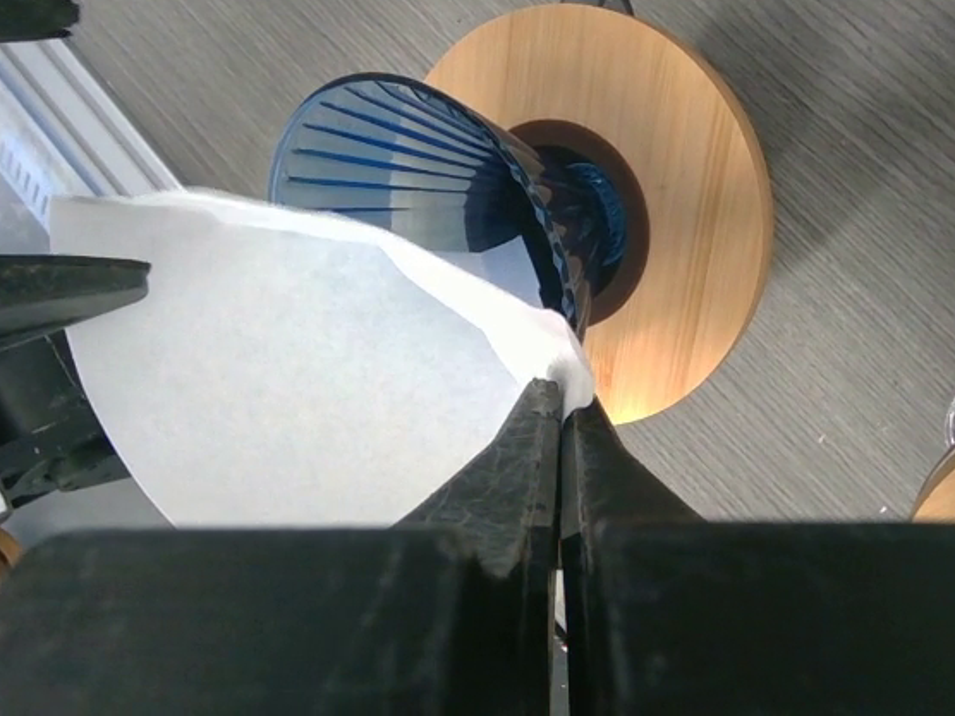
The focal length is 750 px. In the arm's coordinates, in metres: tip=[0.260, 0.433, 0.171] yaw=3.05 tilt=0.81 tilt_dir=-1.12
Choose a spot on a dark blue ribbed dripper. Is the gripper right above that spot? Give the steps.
Dark blue ribbed dripper: pixel (390, 158)
Spot straight below the gripper: (671, 338)
Gap right in the image ≈ -0.063 m
Gap up in the image ≈ 0.047 m
Image right, in the arm's axes = (cos(yaw), sin(yaw)) = (cos(3.05), sin(3.05)) = (-0.996, 0.091)
Image up, in the arm's axes = (-sin(yaw), cos(yaw)) = (-0.091, -0.996)
Move = gap right × image right + gap up × image up = -0.063 × (-0.996, 0.091) + 0.047 × (-0.091, -0.996) = (0.058, -0.053) m
Target = tip + move = (0.260, 0.433) + (0.058, -0.053) = (0.318, 0.380) m
Length of the move = √(0.058² + (-0.053)²) = 0.079 m
Lined up (within 0.02 m)? 0.079 ≥ 0.02, so no
